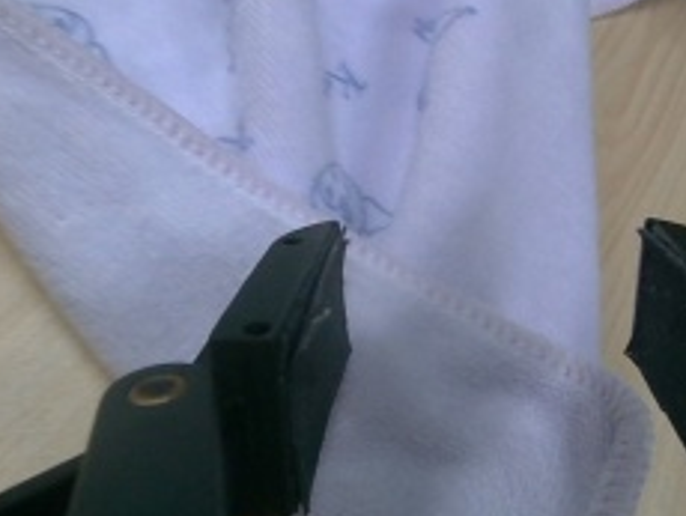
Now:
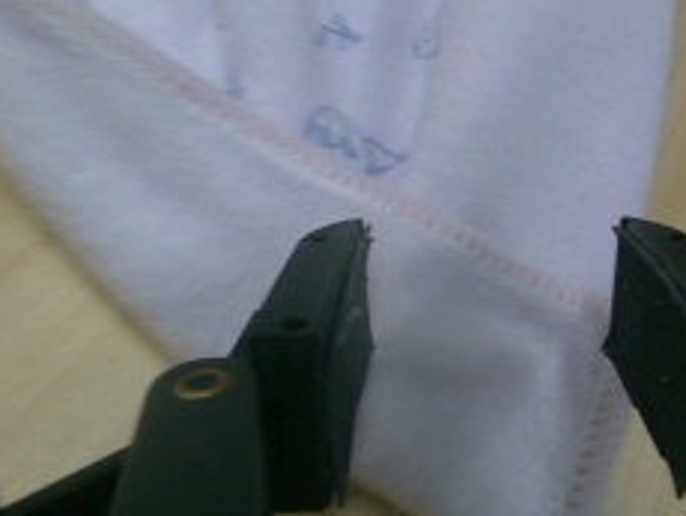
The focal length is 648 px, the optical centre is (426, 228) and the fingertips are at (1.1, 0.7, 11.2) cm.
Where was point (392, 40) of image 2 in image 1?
[399, 93]
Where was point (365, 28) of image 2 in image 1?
[370, 77]
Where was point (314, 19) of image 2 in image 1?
[323, 68]
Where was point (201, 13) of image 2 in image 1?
[210, 52]
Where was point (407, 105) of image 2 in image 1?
[403, 161]
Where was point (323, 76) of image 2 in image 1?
[329, 128]
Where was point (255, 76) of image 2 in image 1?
[265, 127]
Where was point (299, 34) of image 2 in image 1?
[312, 86]
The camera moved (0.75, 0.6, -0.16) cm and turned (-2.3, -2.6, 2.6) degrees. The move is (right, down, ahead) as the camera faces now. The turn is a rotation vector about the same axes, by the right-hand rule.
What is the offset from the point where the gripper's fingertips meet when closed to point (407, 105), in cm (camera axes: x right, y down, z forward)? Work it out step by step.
In image 1: (403, 161)
Lens distortion: small
With the camera's turn undone = (403, 161) rotated by (2.3, 2.6, -2.6) degrees = (429, 135)
Parallax in y = 135 − 105 = 30 px
Pixels from centre = 135 − 228 = -93 px
Depth = (focal length × move down − pixels from centre × move ahead) ÷ parallax = (648 × 0.6 − (-93) × (-0.16)) ÷ 30 = (388.8 − 14.88) ÷ 30 = 373.92 ÷ 30 = 12.5 cm
Right of the camera = (x − centre x) × depth ÷ focal length = (407 − 426) × 12.5 ÷ 648 = -0.4 cm
Down from the camera = (y − centre y) × depth ÷ focal length = (105 − 228) × 12.5 ÷ 648 = -2.4 cm
From the fingertips = (right, down, depth) − fingertips = (-0.4, -2.4, 12.5) − (1.1, 0.7, 11.2) = (-1.5, -3.1, 1.3) cm
Between the fingers? no
